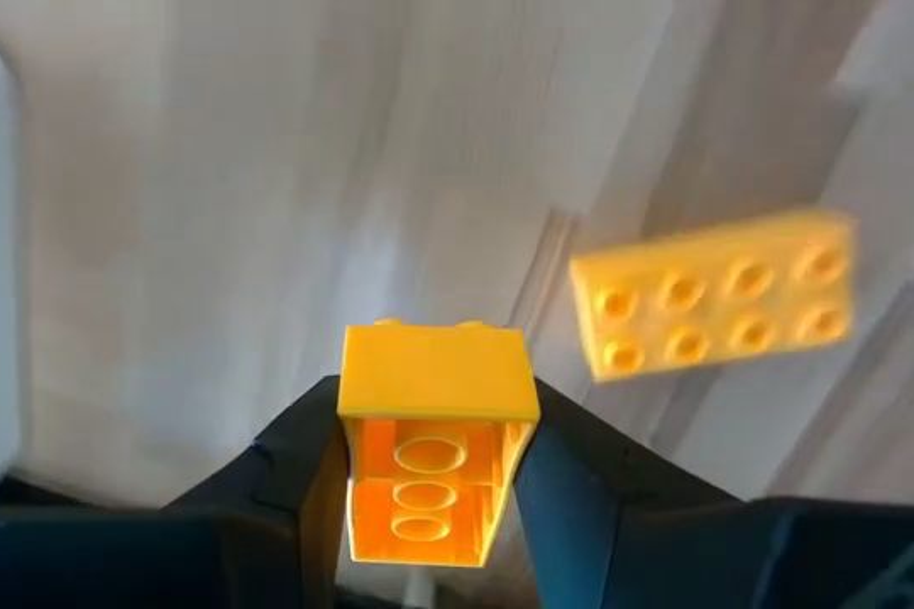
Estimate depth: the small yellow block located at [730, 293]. ~13.9 cm
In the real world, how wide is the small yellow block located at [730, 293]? ~3.6 cm
